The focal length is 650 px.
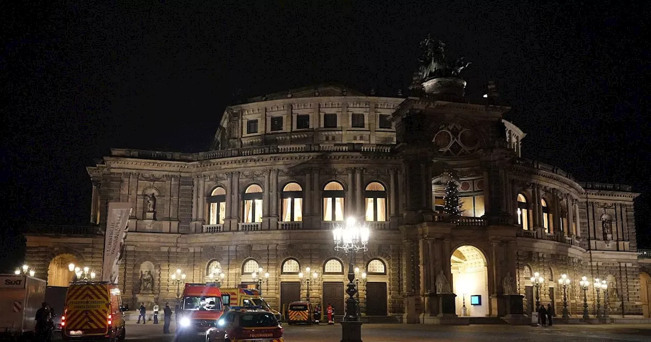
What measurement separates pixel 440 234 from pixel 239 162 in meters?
19.2

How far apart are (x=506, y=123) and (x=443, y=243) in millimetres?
21308

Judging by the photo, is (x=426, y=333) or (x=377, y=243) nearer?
(x=426, y=333)

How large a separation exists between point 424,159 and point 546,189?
15.3m

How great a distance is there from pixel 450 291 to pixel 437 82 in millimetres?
19468

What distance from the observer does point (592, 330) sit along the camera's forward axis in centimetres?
4244

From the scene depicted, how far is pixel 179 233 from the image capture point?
59188mm

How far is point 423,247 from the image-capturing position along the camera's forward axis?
5178 cm

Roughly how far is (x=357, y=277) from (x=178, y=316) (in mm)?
23538

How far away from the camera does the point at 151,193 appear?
59.6 meters

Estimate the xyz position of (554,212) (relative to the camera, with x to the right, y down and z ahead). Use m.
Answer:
(22.09, 4.05, 62.88)

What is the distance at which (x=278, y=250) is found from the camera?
56500 millimetres

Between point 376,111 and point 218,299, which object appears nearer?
point 218,299

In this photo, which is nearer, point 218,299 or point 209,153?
point 218,299

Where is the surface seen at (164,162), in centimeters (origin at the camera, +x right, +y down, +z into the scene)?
(-1481, -82, 5981)

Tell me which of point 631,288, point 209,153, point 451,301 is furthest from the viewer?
point 631,288

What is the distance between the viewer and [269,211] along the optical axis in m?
57.4

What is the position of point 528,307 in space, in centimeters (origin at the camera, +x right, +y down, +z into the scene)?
(1760, 1183, 5647)

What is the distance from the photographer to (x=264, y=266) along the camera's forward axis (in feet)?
185

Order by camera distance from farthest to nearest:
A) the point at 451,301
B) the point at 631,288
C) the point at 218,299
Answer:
the point at 631,288, the point at 451,301, the point at 218,299

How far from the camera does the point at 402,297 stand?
5450 cm

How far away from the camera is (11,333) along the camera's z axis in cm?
2981

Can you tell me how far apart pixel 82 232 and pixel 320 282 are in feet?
74.7
